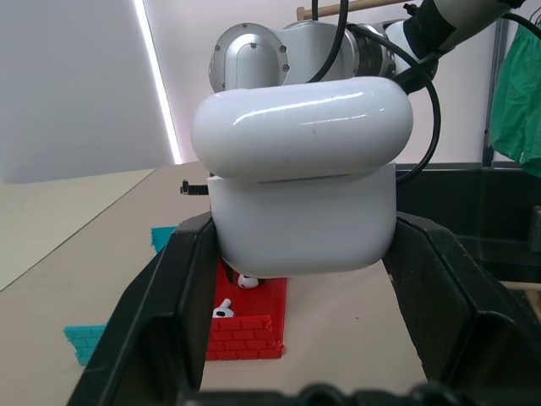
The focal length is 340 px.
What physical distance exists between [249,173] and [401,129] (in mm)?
34

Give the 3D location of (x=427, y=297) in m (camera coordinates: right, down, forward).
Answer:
(0.033, 0.019, 0.071)

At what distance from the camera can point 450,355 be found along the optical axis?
0.064m

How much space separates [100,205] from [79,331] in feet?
1.220

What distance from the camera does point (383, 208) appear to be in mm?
83

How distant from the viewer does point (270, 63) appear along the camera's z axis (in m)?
0.239

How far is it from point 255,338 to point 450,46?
10.53 inches

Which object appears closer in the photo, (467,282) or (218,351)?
(467,282)

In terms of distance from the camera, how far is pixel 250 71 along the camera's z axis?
0.235 metres

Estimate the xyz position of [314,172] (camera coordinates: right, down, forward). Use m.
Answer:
(0.010, -0.008, 0.076)

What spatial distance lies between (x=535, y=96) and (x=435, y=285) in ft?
2.771

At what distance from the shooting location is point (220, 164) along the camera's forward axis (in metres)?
0.074

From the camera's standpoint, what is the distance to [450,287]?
0.063 metres

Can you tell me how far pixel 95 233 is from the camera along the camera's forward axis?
0.439 meters

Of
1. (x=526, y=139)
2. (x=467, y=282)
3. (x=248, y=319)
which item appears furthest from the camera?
(x=526, y=139)

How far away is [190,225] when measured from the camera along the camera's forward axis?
0.087 metres
